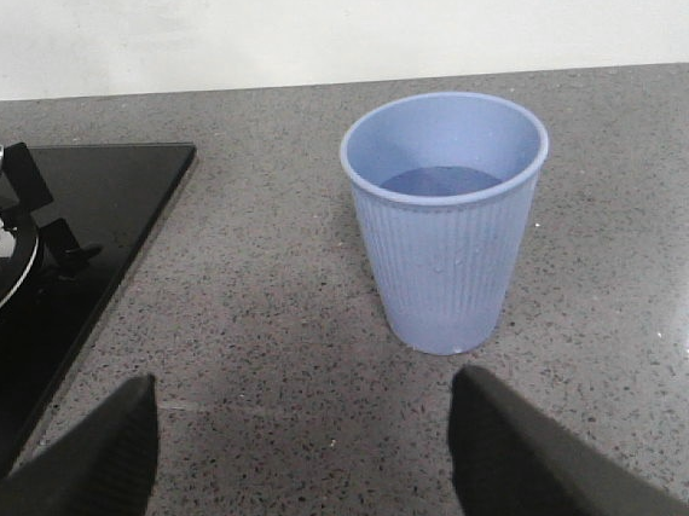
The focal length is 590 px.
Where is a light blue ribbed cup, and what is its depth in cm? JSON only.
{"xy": [443, 166], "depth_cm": 28.7}
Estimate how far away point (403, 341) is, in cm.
30.0
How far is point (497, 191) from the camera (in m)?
0.212
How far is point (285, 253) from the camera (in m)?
0.369
